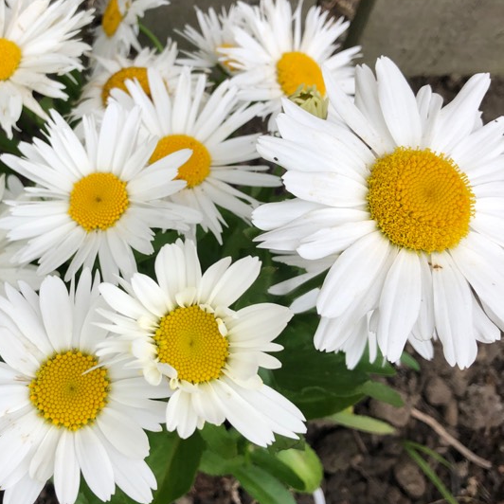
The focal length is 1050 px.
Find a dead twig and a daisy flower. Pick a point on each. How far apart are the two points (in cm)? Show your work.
Dead twig: pixel (451, 439), depth ≈ 55.9 cm
Daisy flower: pixel (56, 402), depth ≈ 39.7 cm
Difference across the image ≈ 20.2 cm
Depth difference = 55.9 − 39.7 = 16.2 cm
Straight-line distance = √(difference across the image² + depth difference²) = √(20.2² + 16.2²) = 25.9 cm
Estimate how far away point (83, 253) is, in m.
0.421
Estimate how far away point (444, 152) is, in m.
0.382
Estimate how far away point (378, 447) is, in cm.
55.7
